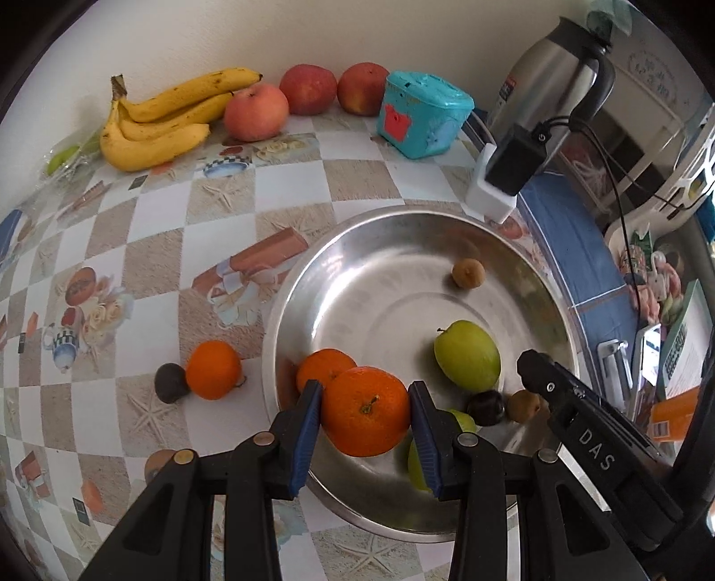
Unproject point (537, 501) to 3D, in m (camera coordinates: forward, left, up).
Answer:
(0.050, -0.047, -0.050)

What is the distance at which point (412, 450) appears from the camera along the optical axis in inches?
6.11

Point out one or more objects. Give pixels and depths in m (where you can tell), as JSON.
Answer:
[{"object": "teal box", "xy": [422, 114], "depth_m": 0.210}, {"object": "steel kettle", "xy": [550, 76]}, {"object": "white block", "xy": [489, 199], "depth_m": 0.237}, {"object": "green apple", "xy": [467, 354], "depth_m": 0.158}, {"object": "steel bowl", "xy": [340, 268], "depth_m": 0.187}, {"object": "dark plum", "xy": [171, 382], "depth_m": 0.138}]

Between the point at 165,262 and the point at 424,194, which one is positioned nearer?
the point at 165,262

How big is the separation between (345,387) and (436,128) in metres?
0.263

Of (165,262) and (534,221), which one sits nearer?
(165,262)

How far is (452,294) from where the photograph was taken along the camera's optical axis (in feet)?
0.697

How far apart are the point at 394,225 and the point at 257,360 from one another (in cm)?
13.6

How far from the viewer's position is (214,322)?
174mm

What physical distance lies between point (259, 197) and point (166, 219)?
93 millimetres

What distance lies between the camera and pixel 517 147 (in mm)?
182

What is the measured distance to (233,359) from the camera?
14.4 cm

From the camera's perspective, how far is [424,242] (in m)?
0.210

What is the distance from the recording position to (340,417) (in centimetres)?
10.1

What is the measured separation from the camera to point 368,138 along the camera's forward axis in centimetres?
27.0

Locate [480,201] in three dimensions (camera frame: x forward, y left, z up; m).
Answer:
(0.245, -0.121, 0.116)

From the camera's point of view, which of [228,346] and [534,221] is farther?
[534,221]

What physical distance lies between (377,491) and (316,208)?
0.714 feet
